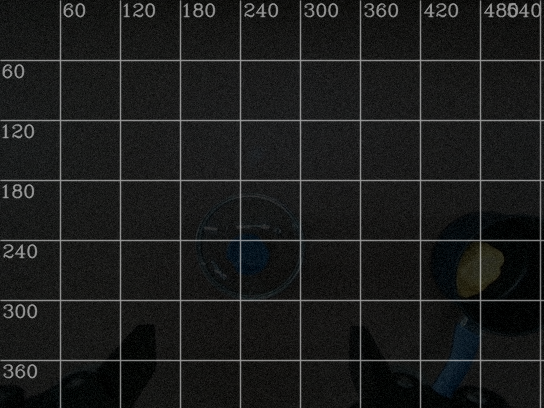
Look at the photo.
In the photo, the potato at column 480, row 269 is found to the right of the gripper.
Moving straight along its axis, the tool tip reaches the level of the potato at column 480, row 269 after 12 inches.
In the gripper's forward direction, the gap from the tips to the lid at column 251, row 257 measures 12 inches.
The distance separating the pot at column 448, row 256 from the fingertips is 16 inches.
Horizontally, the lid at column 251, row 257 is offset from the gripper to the left.
